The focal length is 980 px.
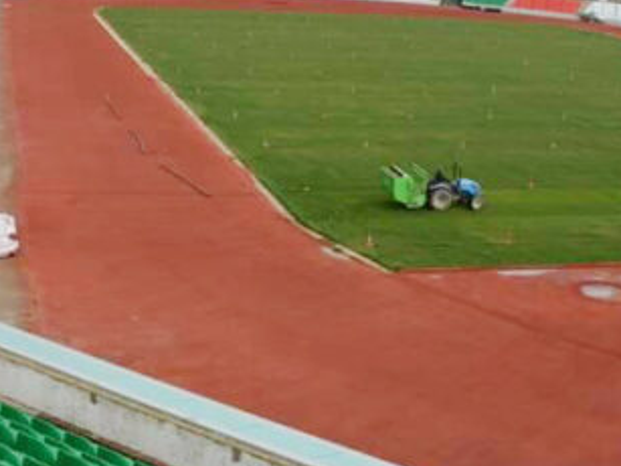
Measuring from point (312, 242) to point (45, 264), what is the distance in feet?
21.5

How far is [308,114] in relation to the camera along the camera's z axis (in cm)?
3977

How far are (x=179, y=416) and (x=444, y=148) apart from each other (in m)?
24.8

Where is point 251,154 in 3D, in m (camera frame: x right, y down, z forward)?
(-1.96, -2.60, 32.57)

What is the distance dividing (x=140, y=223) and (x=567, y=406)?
40.5 ft

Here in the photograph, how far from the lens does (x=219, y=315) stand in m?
19.7

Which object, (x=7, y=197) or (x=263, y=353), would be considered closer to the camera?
(x=263, y=353)

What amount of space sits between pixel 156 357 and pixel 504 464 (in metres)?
6.40

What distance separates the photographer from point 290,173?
3064cm

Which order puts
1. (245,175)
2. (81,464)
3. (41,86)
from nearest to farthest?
(81,464) < (245,175) < (41,86)

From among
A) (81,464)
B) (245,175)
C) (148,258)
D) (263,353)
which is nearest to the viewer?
(81,464)

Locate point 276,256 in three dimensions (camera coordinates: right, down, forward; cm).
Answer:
(-82, 54, 2330)

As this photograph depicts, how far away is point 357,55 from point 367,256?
36.6 meters

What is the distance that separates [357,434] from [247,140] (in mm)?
20466

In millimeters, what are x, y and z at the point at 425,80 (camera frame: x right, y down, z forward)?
(5926, -7893, 50675)

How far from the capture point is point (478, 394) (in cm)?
1701

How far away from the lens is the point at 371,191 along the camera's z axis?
2932cm

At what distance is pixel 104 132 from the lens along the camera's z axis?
34.8 meters

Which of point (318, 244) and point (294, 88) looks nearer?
point (318, 244)

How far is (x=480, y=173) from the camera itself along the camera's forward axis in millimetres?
31949

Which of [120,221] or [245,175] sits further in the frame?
[245,175]

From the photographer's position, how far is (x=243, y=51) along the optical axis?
57.0 m

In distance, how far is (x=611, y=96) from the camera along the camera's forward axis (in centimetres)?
4901
